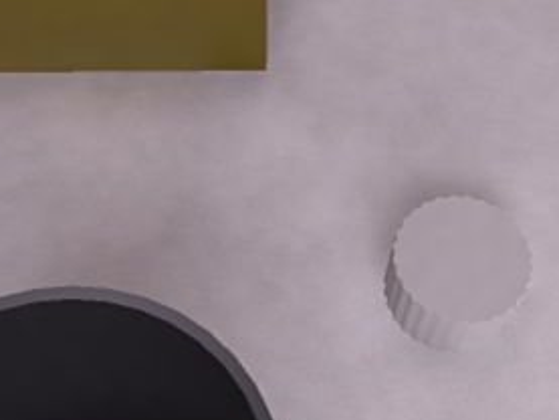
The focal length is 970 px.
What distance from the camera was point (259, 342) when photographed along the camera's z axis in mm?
313

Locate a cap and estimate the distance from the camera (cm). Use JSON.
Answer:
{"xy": [457, 273], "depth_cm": 29.7}

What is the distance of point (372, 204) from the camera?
33.7 centimetres

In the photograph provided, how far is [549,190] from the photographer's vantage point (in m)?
0.341

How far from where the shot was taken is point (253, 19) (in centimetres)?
33.6

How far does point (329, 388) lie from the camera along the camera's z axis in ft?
1.003

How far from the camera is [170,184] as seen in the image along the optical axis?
0.340m

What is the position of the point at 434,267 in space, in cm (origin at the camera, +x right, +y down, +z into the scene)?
(4.8, 1.8, 29.8)

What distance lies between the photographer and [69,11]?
33.0 cm

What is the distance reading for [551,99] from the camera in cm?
36.0
